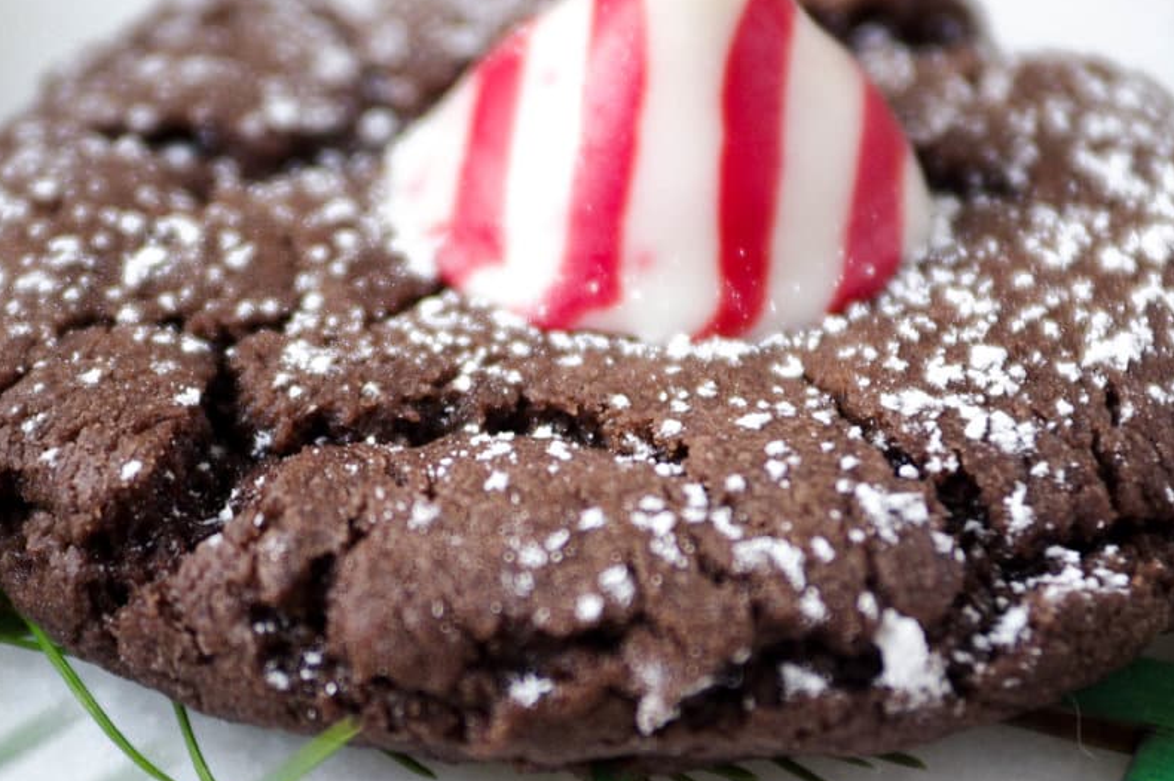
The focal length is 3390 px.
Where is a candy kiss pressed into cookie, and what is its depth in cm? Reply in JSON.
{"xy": [665, 143], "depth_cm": 13.9}
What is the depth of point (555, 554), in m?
0.13
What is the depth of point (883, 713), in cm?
13.0
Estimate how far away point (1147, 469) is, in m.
0.14
